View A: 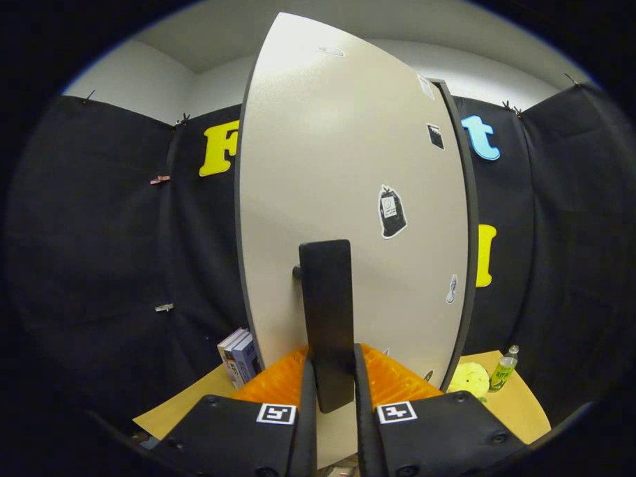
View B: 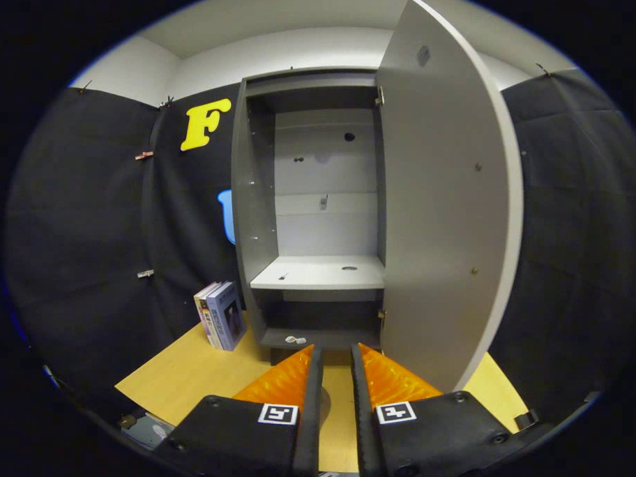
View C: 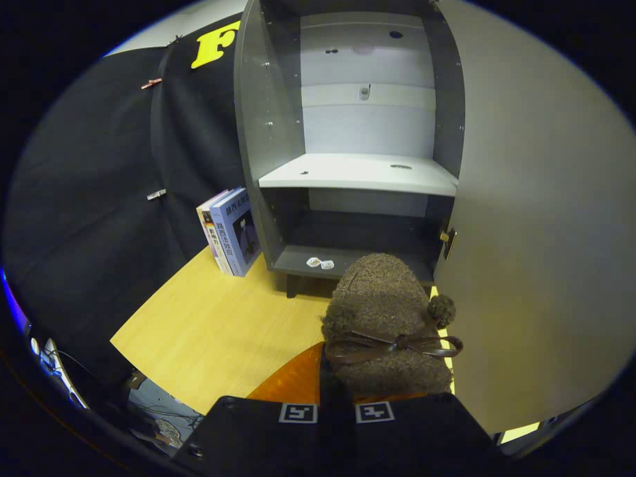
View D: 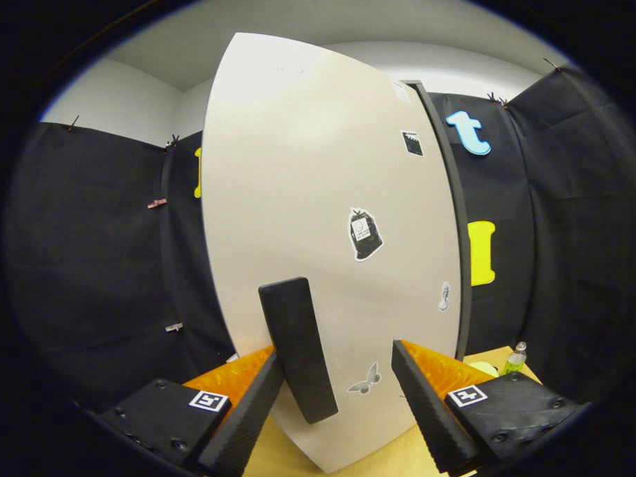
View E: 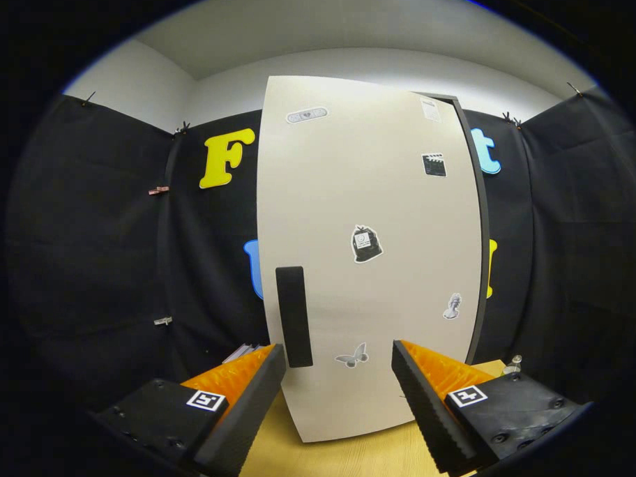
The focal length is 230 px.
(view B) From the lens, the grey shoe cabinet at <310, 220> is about 779 millimetres away.
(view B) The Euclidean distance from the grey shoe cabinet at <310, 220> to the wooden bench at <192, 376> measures 723 millimetres.
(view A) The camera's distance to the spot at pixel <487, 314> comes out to 844 millimetres.
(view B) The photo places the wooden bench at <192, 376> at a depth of 502 millimetres.
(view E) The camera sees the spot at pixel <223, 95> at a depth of 990 millimetres.
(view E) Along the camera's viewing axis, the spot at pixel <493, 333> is 783 millimetres out.
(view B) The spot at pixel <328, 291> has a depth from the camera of 803 millimetres.
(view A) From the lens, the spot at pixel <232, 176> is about 964 millimetres away.
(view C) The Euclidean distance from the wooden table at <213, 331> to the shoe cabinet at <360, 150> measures 645 millimetres.
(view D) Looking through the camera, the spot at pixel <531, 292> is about 722 millimetres away.
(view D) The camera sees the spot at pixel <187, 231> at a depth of 972 millimetres.
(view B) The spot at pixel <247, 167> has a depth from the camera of 549 millimetres.
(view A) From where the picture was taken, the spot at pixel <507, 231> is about 813 millimetres away.
